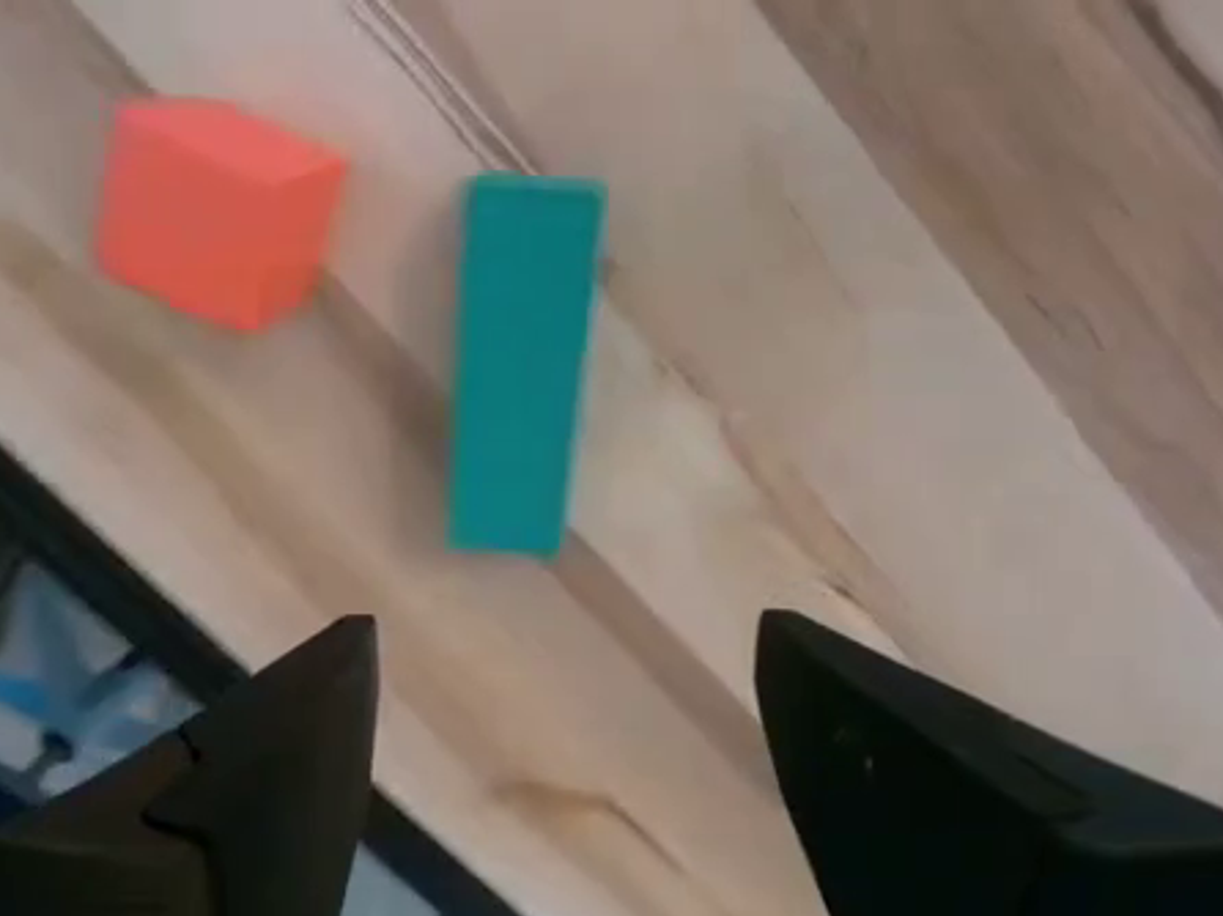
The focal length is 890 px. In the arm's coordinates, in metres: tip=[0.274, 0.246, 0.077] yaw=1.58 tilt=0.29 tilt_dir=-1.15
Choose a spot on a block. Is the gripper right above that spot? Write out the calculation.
Block: pixel (536, 218)
Spot straight below the gripper: (654, 415)
Gap right in the image ≈ -0.023 m
Gap up in the image ≈ 0.038 m
Image right, in the arm's axes = (cos(yaw), sin(yaw)) = (cos(1.58), sin(1.58)) = (-0.009, 1.000)
Image up, in the arm's axes = (-sin(yaw), cos(yaw)) = (-1.000, -0.009)
Move = gap right × image right + gap up × image up = -0.023 × (-0.009, 1.000) + 0.038 × (-1.000, -0.009) = (-0.038, -0.023) m
New position = tip + move = (0.274, 0.246) + (-0.038, -0.023) = (0.236, 0.223) m
Length of the move = √((-0.038)² + (-0.023)²) = 0.044 m
Lined up (within 0.02 m)? 0.044 ≥ 0.02, so no
